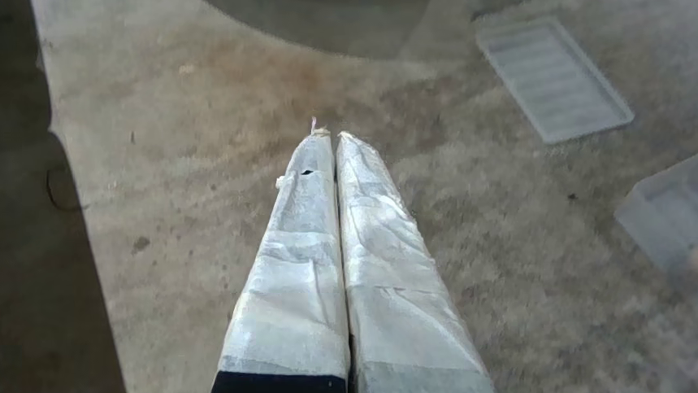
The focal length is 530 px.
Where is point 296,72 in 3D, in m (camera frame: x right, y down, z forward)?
(-0.099, -0.224, 0.948)

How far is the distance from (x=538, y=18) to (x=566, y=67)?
0.14 meters

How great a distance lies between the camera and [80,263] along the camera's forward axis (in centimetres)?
71.7

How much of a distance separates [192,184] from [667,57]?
94.3 centimetres

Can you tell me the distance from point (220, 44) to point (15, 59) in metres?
0.37

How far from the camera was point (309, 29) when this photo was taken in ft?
3.31

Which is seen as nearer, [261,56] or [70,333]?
[70,333]

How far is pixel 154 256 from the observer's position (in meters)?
0.74

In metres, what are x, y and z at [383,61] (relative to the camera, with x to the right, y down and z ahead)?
(0.059, -0.251, 0.990)

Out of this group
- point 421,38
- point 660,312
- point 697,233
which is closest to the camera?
point 660,312

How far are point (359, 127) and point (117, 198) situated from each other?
40.9 cm

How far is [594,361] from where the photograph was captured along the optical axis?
2.516 feet

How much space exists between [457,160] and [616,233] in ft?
0.85

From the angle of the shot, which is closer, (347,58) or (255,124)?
(255,124)

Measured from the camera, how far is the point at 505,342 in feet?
2.49

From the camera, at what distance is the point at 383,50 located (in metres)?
1.00

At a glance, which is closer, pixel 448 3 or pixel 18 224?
pixel 18 224

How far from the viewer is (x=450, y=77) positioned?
0.99 metres

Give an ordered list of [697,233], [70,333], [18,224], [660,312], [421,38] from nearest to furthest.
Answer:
[70,333]
[18,224]
[660,312]
[697,233]
[421,38]

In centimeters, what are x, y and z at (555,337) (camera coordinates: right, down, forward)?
(27.9, 19.3, 77.5)

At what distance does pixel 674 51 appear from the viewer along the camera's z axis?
1111mm

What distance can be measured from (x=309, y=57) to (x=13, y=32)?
21.98 inches

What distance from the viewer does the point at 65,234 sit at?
0.73 meters
